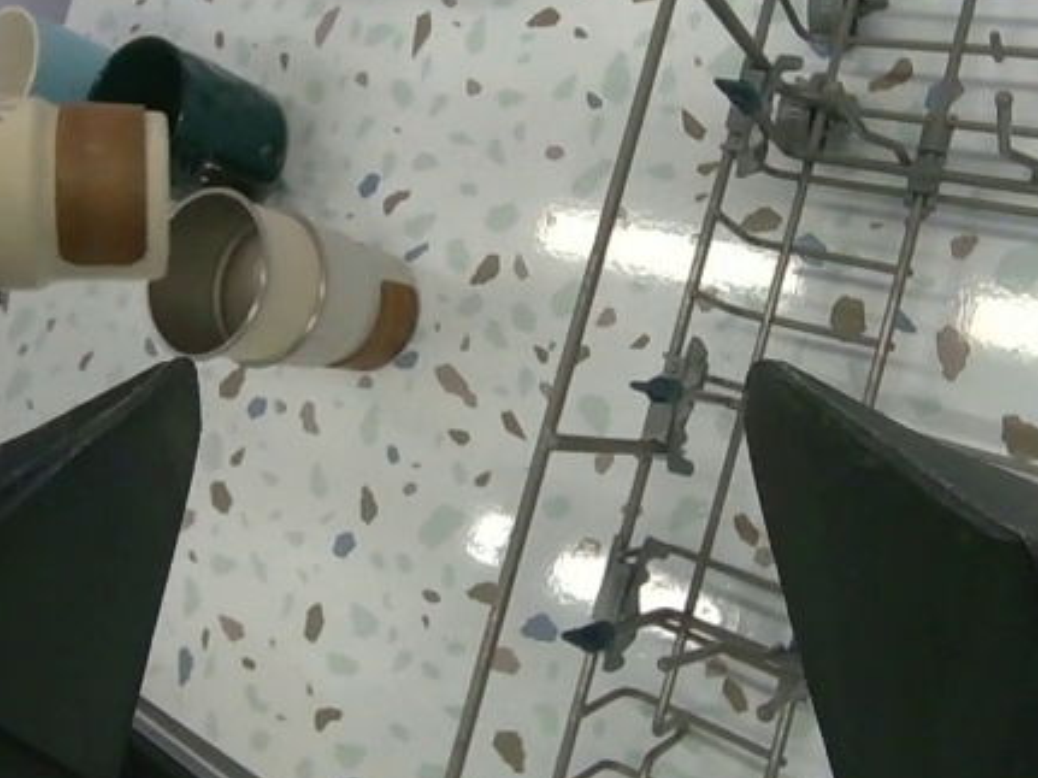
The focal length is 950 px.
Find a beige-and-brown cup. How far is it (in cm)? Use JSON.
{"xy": [30, 193], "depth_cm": 32.0}
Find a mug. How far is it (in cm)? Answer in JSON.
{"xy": [22, 51], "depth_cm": 58.6}
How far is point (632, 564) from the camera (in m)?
0.34
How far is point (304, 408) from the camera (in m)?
0.53
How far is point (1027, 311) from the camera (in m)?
0.36
